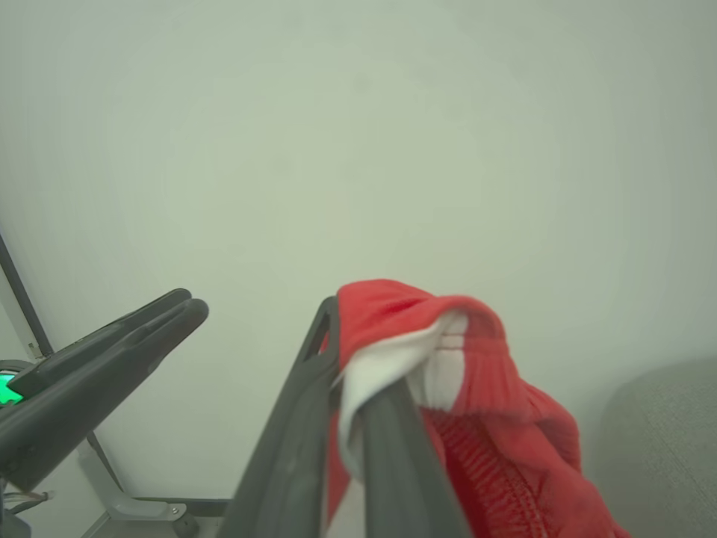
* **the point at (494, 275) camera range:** 52cm
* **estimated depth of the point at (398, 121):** 49cm
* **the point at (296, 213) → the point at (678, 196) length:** 50cm
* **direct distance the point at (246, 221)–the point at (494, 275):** 39cm
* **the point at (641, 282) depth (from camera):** 46cm
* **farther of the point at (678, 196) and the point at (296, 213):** the point at (296, 213)
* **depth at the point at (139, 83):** 57cm
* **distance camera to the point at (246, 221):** 60cm
